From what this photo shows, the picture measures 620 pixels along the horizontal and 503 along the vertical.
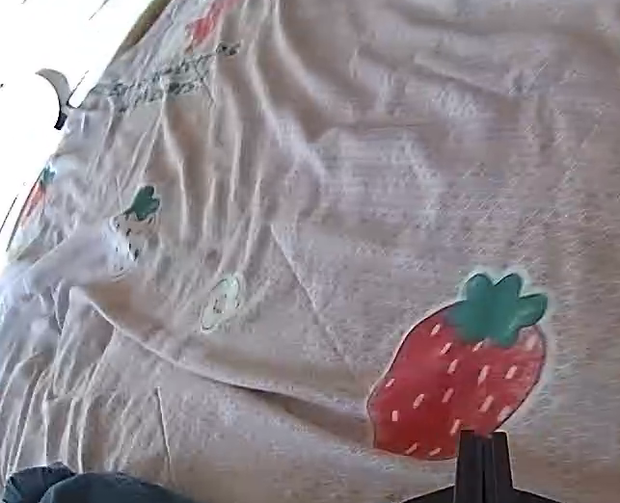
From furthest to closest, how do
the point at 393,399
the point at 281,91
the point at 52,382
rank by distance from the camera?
the point at 52,382, the point at 281,91, the point at 393,399

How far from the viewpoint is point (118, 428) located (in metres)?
0.320

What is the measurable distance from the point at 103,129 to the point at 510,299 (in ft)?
1.758

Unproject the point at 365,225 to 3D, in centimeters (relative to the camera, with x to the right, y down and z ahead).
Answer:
(2.4, -1.1, 25.2)

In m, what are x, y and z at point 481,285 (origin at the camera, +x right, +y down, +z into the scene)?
(0.059, 0.012, 0.196)

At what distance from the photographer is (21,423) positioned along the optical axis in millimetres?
418

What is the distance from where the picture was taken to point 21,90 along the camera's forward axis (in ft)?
4.526

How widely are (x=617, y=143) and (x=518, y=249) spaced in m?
0.052

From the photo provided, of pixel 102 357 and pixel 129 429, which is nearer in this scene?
pixel 129 429

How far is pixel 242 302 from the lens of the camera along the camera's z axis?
0.952 feet

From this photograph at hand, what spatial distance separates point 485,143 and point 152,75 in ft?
1.522

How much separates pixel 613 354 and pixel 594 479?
0.037 metres

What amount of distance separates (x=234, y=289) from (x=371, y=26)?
0.559ft

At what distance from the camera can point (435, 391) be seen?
189 mm

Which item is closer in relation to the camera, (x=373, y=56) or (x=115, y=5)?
(x=373, y=56)

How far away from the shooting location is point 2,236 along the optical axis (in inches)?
52.21

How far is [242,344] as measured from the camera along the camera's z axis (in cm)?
27.4

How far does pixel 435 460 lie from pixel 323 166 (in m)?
0.164

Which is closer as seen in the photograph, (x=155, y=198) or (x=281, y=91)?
(x=281, y=91)

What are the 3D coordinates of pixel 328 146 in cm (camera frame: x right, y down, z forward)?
(0.8, -5.3, 29.8)

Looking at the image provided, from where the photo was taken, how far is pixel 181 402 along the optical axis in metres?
0.285

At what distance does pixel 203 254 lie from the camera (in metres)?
0.340

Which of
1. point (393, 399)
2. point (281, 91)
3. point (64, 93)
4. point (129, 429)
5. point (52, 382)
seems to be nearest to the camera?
point (393, 399)
